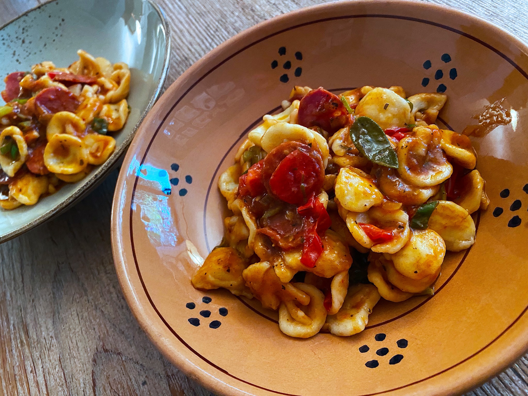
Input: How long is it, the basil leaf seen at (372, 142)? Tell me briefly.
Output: Around 0.029 meters long.
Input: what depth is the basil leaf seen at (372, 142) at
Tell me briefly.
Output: I'd estimate 0.231 meters.
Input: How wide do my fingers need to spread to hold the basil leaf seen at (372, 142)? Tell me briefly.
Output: The basil leaf seen at (372, 142): about 0.015 meters.
